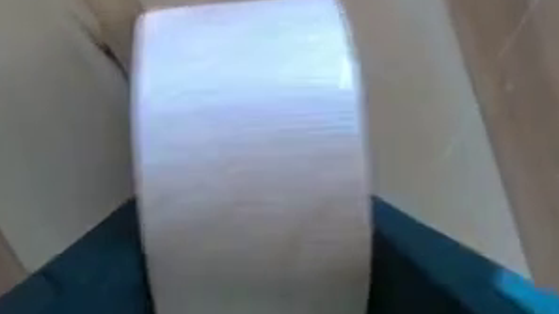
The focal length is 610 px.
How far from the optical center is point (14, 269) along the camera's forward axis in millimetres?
120

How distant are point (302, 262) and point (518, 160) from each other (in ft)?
0.17

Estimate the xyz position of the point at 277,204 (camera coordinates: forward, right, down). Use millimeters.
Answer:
(85, -1, 6)

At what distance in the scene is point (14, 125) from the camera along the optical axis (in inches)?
4.18

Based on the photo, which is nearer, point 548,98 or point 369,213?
point 369,213

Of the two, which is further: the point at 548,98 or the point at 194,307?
the point at 548,98

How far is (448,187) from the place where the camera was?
0.387 feet

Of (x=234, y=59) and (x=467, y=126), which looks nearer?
(x=234, y=59)

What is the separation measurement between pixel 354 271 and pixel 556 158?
1.99 inches

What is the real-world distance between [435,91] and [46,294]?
0.07 metres

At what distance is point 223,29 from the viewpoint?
3.55 inches

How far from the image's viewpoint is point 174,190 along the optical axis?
0.08m

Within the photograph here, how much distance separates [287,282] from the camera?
8.9cm

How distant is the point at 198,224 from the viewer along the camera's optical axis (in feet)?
0.28

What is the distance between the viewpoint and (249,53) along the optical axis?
8.9 cm

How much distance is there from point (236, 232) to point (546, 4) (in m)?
0.06

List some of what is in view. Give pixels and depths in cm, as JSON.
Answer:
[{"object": "plain wood block", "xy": [249, 157], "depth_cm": 8.5}]

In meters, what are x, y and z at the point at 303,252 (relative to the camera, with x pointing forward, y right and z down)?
(0.087, 0.003, 0.013)
